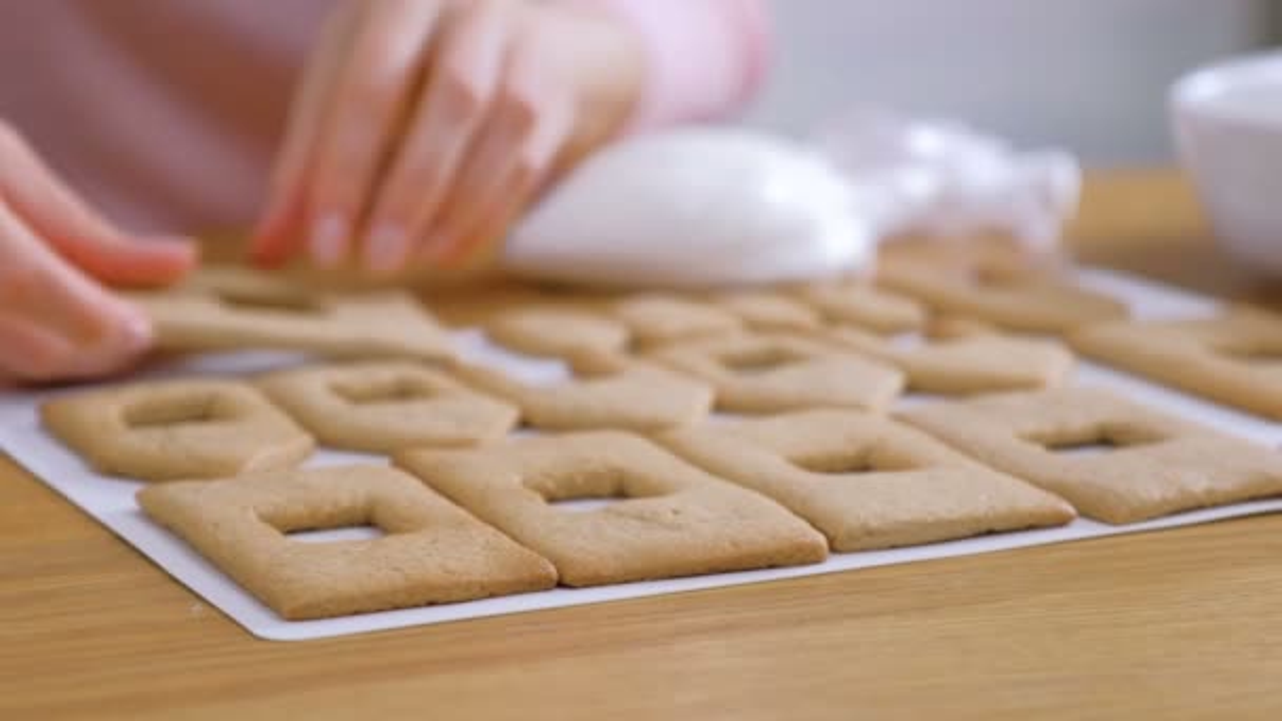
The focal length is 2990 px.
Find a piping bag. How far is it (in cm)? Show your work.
Position in the image: (783, 201)
Opposite edges: (509, 239), (1078, 171)
Size in the image = sqrt((1078 - 509)**2 + (239 - 171)**2) = 573 px
True size ~ 20.0 cm
Depth = focal length * true size / size in the image = 2990 * 20.0 / 573 = 104.4 cm
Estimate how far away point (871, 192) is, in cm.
112.6
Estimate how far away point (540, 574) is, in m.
0.730
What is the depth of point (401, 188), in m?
0.994
